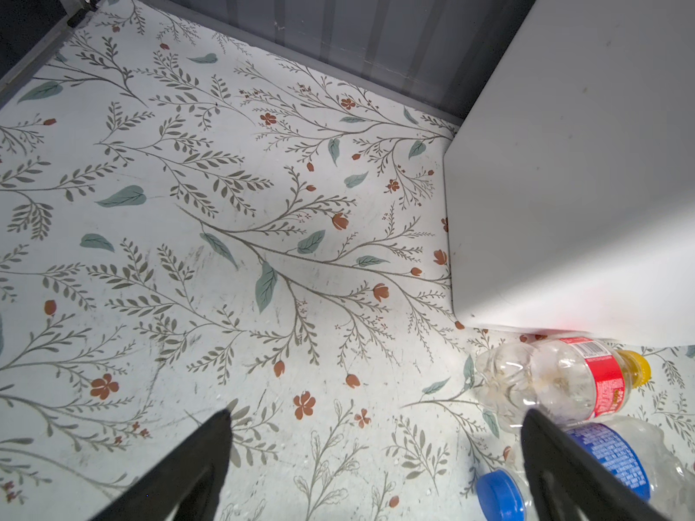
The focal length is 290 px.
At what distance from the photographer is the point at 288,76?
0.34m

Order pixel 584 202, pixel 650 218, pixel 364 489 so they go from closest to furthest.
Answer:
1. pixel 650 218
2. pixel 584 202
3. pixel 364 489

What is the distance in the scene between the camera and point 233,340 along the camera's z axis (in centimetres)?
22.9

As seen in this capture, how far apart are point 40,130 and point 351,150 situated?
258mm

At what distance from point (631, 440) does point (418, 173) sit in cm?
28.5

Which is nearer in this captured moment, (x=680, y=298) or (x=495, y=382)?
(x=680, y=298)

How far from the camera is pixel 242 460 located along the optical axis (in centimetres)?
20.3

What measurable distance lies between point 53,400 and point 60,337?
1.44 inches

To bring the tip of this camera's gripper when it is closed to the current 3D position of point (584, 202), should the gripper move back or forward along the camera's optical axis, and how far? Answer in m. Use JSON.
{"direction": "forward", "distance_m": 0.046}

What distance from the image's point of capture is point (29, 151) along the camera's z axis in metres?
0.25

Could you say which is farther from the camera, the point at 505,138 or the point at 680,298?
the point at 505,138

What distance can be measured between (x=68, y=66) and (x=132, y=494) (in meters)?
0.36

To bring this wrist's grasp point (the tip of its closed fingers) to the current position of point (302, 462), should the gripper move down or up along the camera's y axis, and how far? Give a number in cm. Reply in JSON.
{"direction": "down", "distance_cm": 8.0}

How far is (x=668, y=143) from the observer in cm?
10.5

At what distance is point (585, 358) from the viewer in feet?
0.69

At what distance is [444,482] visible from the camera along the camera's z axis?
0.712ft

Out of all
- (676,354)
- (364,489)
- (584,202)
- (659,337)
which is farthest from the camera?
(676,354)

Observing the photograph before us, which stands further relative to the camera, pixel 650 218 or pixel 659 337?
pixel 659 337

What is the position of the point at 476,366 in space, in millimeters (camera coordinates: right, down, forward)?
(115, 87, 249)

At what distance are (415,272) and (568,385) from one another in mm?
145

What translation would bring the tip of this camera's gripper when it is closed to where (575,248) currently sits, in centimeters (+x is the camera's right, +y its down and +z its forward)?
(11.2, -5.7, 4.9)

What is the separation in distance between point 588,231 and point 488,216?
9.4cm

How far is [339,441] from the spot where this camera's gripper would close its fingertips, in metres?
0.14

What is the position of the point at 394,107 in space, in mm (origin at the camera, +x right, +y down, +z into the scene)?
(59, -175, 353)

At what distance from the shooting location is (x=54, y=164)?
9.97 inches

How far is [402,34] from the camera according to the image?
1.106 feet

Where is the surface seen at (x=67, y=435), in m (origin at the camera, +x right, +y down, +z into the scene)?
(-0.168, 0.099, 0.194)
